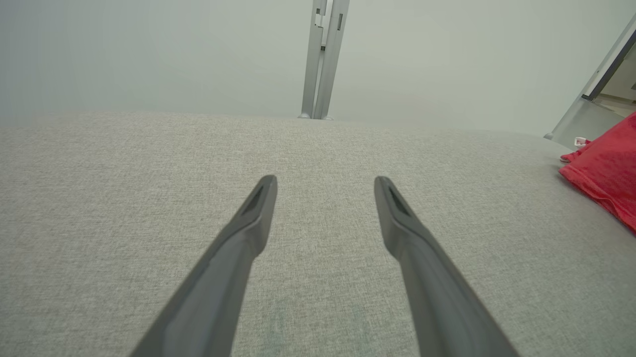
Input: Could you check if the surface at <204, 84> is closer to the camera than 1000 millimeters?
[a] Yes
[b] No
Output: [a]
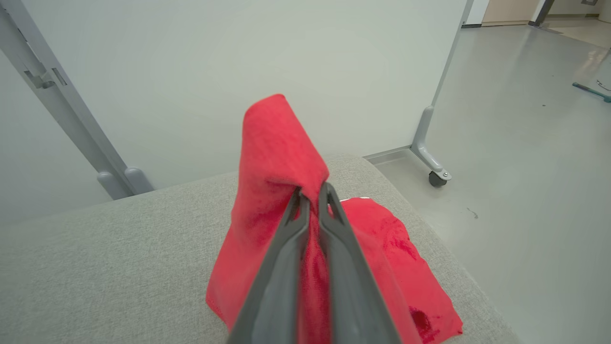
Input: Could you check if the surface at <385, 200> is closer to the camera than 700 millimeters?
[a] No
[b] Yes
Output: [b]
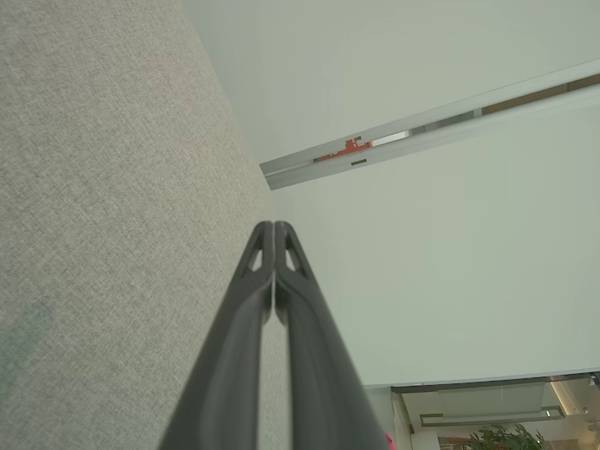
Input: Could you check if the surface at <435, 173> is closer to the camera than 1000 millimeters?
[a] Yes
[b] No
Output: [a]
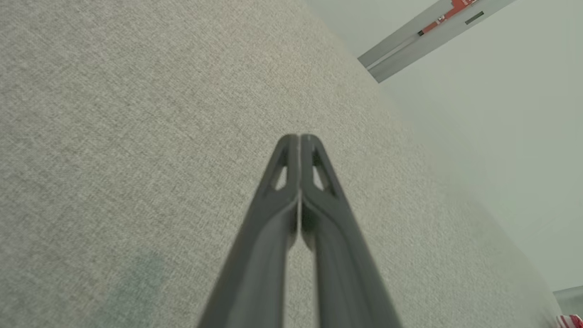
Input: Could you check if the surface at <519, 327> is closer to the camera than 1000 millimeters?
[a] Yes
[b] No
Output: [a]
